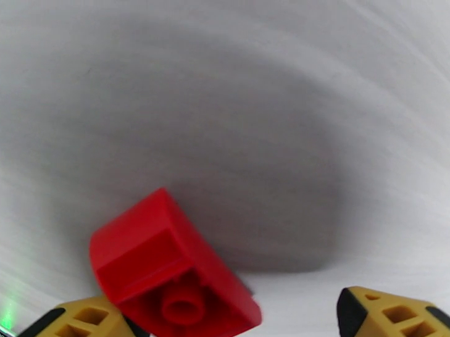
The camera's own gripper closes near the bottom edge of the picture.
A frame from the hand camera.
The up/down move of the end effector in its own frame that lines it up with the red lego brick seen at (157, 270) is 0.038 meters up.
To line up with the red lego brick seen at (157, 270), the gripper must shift left.
